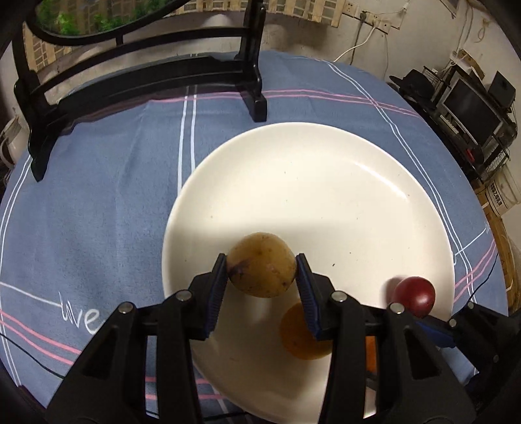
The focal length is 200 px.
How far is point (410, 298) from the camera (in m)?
0.103
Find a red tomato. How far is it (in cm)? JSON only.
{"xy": [415, 293], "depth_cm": 10.2}
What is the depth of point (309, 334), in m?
0.087
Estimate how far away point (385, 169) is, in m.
0.187
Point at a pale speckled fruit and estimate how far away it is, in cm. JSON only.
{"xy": [261, 264], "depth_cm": 10.1}
